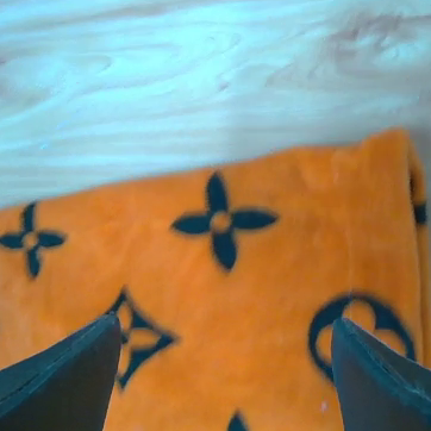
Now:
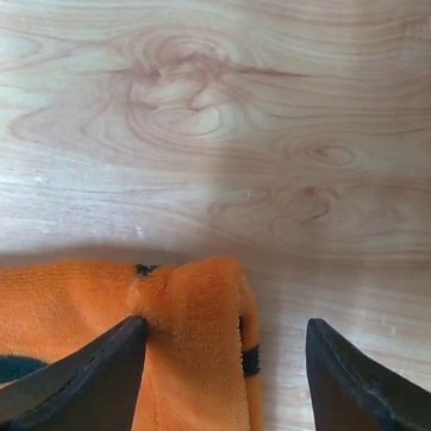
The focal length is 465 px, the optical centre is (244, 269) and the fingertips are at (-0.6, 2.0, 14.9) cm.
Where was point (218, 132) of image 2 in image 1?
[396, 61]
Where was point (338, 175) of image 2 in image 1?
out of view
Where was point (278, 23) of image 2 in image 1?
out of view
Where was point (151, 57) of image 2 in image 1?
[353, 24]
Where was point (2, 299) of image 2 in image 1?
[257, 172]
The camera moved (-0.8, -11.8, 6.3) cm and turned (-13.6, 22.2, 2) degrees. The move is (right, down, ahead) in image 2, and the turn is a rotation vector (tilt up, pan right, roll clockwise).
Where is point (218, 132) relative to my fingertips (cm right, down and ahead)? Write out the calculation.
Same point in image 1: (396, 61)
Lens distortion: small
Corrected for the turn = (396, 61) rotated by (13.6, -22.2, -2) degrees = (208, -78)
Disparity in y = -78 − 132 = -210 px
Pixels from centre = -78 − 269 = -347 px
Depth = (focal length × move down − pixels from centre × move ahead) / disparity = (465 × (-11.8) − (-347) × 6.3) / (-210) = (-5487 − (-2186.1)) / (-210) = -3300.9 / (-210) = 15.7 cm
Right of the camera = (x − centre x) × depth / focal length = (218 − 244) × 15.7 / 465 = -0.9 cm
Down from the camera = (y − centre y) × depth / focal length = (132 − 269) × 15.7 / 465 = -4.6 cm
From the fingertips = (right, down, depth) − fingertips = (-0.9, -4.6, 15.7) − (-0.6, 2.0, 14.9) = (-0.3, -6.6, 0.8) cm
Between the fingers? no
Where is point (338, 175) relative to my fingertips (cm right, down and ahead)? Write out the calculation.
Same point in image 1: out of view, so can't triangulate
Depth by eye ≈ 15.6 cm
Right of the camera = (x − centre x) × depth / focal length = (338 − 244) × 15.6 / 465 = 3.2 cm
Down from the camera = (y − centre y) × depth / focal length = (175 − 269) × 15.6 / 465 = -3.2 cm
From the fingertips = (right, down, depth) − fingertips = (3.2, -3.2, 15.6) − (-0.6, 2.0, 14.9) = (3.8, -5.2, 0.7) cm
Between the fingers? no
